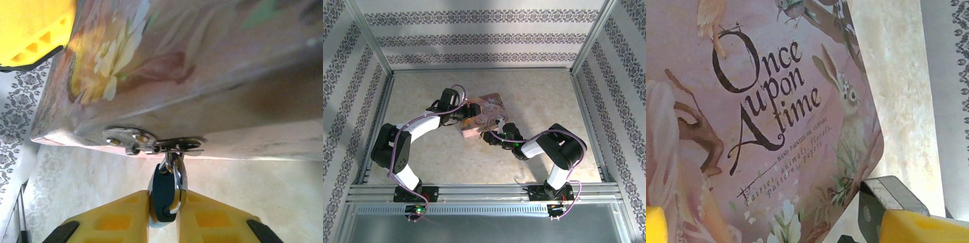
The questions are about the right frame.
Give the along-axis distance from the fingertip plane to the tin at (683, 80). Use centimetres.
3.6 centimetres.
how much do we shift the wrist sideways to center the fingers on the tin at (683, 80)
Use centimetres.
Left: 3.3 centimetres.
